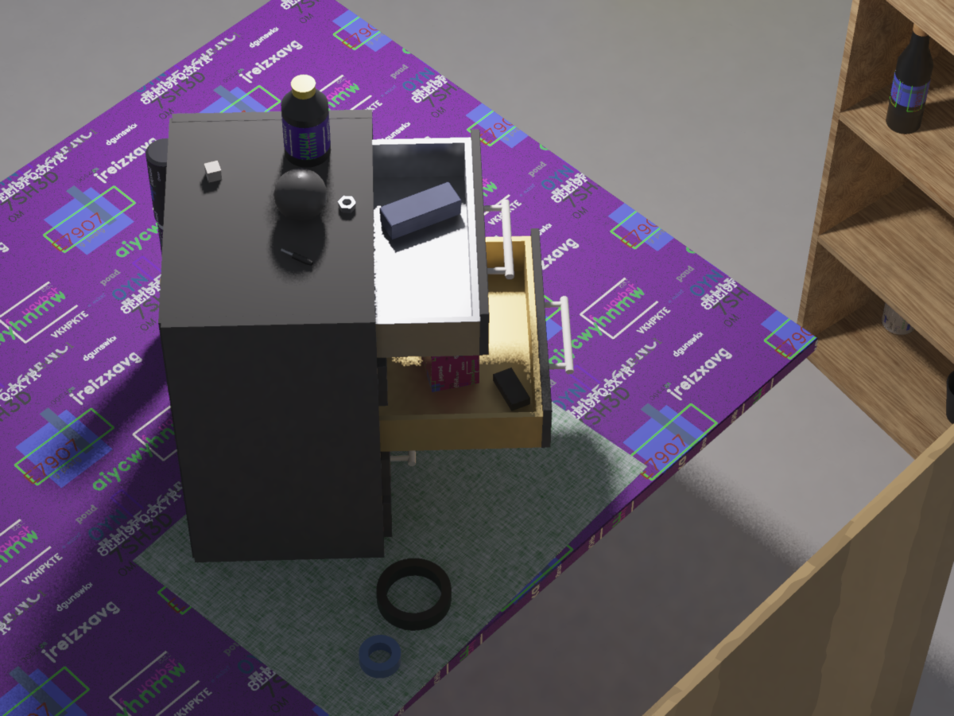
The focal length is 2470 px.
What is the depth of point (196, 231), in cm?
310.9
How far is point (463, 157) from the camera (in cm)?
327.6
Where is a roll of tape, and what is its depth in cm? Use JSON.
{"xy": [413, 618], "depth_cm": 333.2}
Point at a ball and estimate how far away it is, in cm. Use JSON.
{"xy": [300, 194], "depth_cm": 307.1}
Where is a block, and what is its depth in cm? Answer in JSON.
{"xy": [213, 171], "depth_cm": 315.0}
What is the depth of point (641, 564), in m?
4.401
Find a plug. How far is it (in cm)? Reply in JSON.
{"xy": [298, 257], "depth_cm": 307.4}
